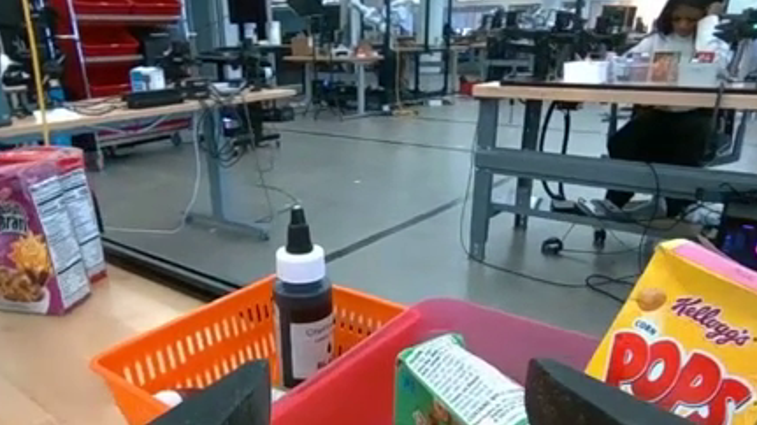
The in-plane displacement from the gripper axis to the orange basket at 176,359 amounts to 0.11 m left and 0.10 m down.
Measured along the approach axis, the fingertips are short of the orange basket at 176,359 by 0.20 m.
